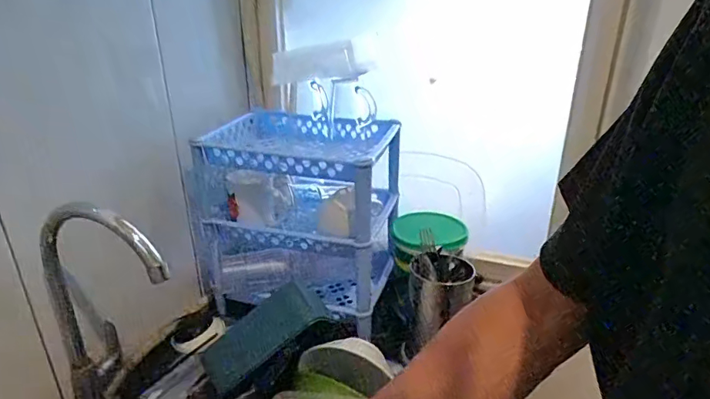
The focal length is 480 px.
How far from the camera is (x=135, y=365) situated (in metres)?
0.746

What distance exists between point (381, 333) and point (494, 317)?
45.6 centimetres

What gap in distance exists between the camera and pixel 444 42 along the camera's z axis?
796mm

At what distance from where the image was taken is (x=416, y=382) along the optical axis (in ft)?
1.217

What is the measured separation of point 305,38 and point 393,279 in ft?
1.473

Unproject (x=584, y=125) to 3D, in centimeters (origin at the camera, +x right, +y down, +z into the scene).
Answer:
(36.7, -11.9, 76.4)

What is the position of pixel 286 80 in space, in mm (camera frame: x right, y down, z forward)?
(-106, -184, 742)

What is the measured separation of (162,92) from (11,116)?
0.281m

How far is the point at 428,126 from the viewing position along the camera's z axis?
835 mm

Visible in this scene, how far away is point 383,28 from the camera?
704 millimetres

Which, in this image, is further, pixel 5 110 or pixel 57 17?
pixel 5 110

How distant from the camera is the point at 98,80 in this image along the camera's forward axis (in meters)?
0.835

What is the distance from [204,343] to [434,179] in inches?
19.17

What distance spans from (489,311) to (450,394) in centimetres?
7.1

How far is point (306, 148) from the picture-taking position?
84.0 centimetres

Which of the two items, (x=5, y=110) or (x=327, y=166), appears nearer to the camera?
(x=327, y=166)

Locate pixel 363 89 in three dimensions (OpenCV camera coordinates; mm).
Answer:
(12, -167, 726)

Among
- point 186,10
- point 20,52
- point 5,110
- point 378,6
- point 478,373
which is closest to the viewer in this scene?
point 478,373

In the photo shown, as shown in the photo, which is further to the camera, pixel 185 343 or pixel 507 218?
pixel 507 218

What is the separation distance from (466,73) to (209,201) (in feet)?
1.626

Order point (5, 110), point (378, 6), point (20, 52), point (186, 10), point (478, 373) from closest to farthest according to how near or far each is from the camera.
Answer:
point (478, 373)
point (186, 10)
point (378, 6)
point (20, 52)
point (5, 110)

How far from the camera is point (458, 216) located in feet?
2.886

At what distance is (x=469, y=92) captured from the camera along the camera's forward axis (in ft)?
2.805
